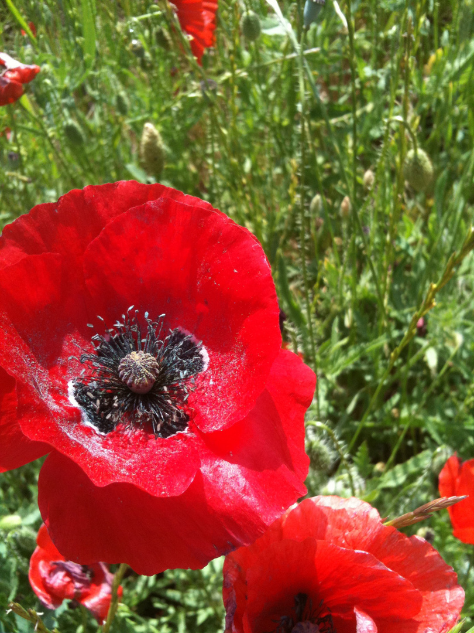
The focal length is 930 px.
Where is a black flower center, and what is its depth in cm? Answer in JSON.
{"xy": [139, 377], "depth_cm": 19.5}
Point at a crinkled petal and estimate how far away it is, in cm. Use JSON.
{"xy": [194, 295], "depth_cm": 19.8}
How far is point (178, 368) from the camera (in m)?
0.205
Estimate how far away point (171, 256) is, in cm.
19.4
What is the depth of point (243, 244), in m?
0.183
